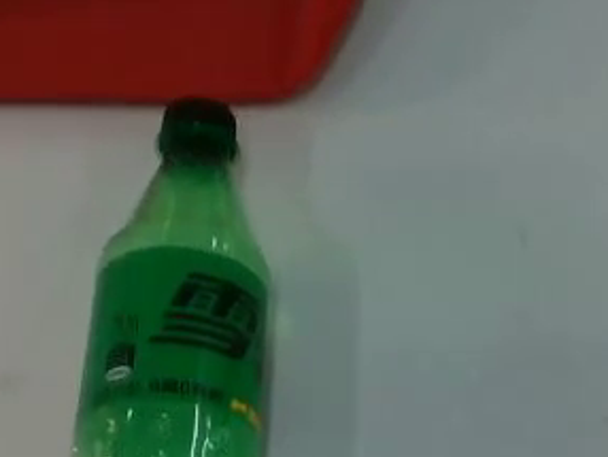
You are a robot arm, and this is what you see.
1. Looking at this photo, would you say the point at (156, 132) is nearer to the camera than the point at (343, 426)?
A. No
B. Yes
A. No
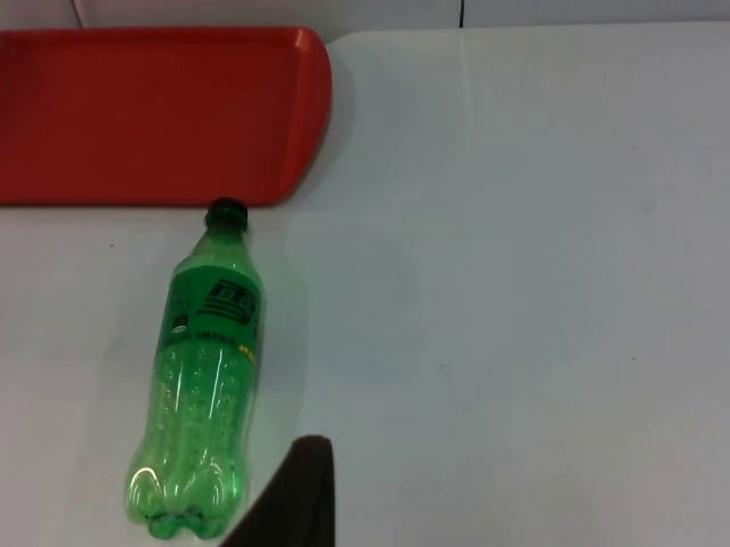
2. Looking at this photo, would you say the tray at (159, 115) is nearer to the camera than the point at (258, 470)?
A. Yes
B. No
B. No
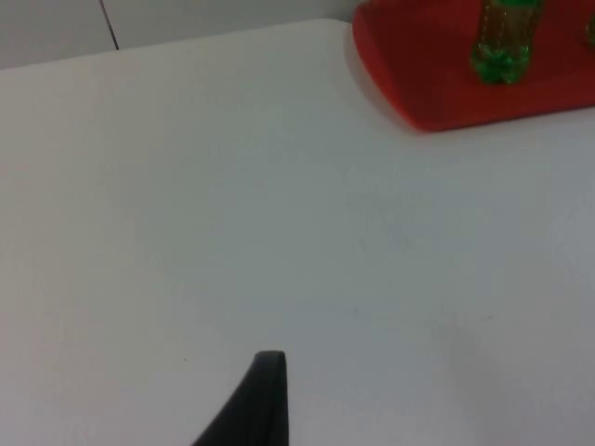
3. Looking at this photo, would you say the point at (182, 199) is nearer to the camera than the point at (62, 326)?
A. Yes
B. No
B. No
